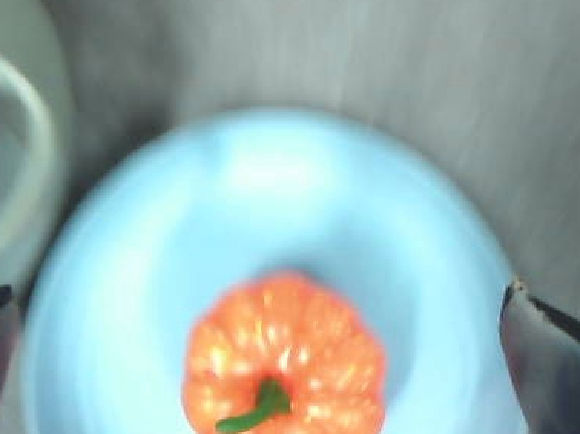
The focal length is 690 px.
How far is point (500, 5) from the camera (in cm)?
34.2
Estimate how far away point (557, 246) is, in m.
0.308
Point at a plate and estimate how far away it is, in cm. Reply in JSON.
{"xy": [129, 267], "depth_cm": 30.8}
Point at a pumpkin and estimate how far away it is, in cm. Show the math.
Pixel: (284, 378)
Opposite edges: (184, 378), (384, 378)
Span in pixels = 384 - 184 = 200 px
True span ≈ 7.1 cm
Depth = focal length · true span / span in pixels = 690 · 7.1 / 200 = 24.5 cm
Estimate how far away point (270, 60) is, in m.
0.340
